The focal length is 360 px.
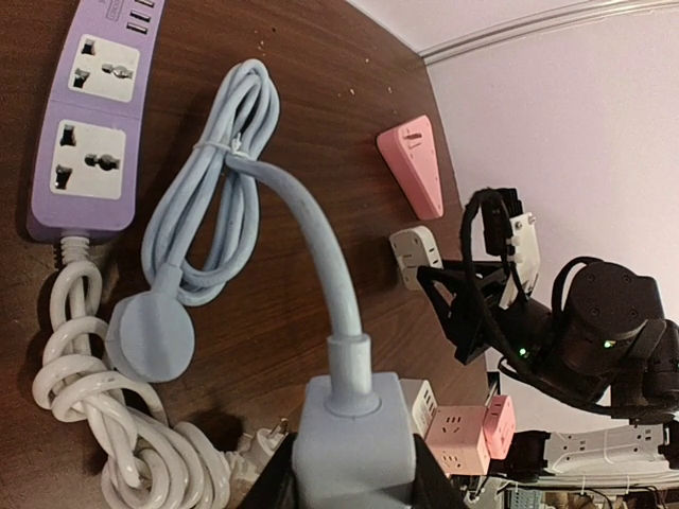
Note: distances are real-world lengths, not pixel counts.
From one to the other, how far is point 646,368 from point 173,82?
395mm

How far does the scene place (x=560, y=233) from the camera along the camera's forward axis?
1.980 feet

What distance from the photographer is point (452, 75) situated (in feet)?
2.174

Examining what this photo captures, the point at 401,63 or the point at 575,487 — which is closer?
the point at 401,63

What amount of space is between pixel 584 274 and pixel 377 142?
0.277 m

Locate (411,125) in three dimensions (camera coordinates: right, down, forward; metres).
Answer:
(0.078, -0.176, 0.424)

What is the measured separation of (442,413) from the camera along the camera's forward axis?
14.25 inches

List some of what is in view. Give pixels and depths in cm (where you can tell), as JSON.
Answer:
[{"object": "coiled pale blue cable", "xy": [212, 180]}, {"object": "pale blue power strip", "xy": [350, 435], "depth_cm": 7.6}]

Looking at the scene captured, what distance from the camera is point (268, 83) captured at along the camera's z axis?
21.0 centimetres

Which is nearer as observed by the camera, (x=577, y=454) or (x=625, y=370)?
(x=625, y=370)

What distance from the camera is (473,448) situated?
0.307 m

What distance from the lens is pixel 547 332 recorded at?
0.830 ft

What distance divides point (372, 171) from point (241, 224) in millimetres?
241

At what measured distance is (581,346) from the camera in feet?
0.638

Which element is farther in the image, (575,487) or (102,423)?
(575,487)

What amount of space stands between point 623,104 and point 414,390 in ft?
2.105

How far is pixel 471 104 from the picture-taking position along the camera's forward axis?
2.144 feet

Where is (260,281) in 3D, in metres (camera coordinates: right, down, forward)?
(-0.060, 0.011, 0.237)
